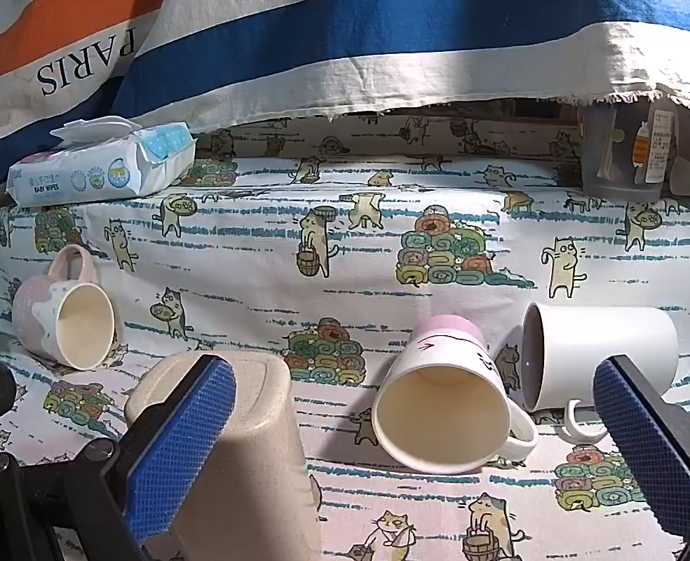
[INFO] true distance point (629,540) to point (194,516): 21.2 centimetres.
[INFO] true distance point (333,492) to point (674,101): 33.0 centimetres.
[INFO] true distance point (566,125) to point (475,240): 23.1 centimetres.
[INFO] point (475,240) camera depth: 31.9 centimetres.
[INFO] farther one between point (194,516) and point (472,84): Point (472,84).
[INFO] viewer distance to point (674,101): 20.1 centimetres.
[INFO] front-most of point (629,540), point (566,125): Point (629,540).
